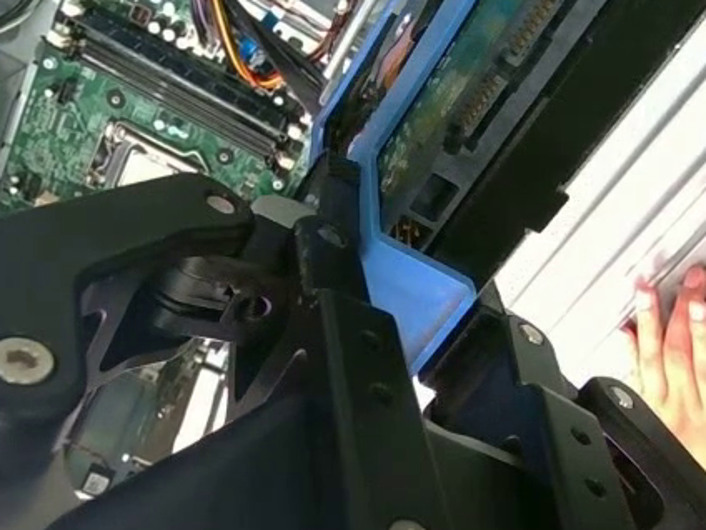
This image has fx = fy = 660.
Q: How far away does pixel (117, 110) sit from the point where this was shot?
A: Approx. 0.417 meters
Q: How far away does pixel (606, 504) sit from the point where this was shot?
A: Approx. 0.086 meters
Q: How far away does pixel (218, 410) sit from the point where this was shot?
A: Approx. 0.492 meters
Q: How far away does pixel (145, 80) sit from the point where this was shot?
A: Approx. 0.400 meters
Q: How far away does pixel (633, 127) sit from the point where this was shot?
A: Approx. 0.427 meters
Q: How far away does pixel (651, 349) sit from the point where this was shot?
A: Approx. 0.487 meters
